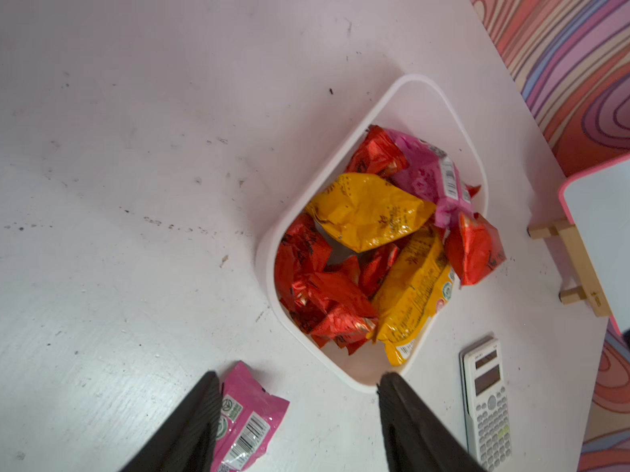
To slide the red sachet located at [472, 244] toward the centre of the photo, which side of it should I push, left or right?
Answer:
right
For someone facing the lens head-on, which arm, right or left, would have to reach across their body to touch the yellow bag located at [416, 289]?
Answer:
right
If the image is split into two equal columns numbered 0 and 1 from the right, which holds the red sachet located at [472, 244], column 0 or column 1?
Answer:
column 0
